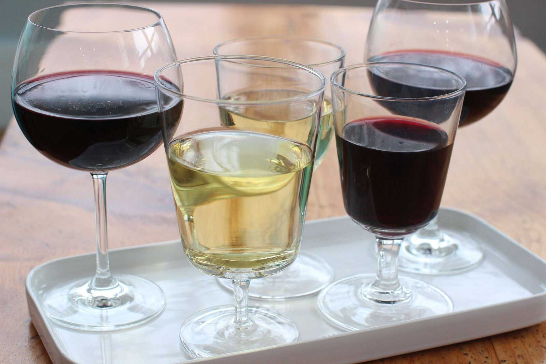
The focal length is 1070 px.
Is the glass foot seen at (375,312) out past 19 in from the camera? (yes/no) Yes.
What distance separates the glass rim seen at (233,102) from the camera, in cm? 51 cm.
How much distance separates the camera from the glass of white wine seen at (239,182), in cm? 54 cm.
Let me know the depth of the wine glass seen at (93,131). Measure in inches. 23 in.
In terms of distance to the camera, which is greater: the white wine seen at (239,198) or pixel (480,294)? Pixel (480,294).
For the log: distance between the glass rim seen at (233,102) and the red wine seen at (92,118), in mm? 99 mm.
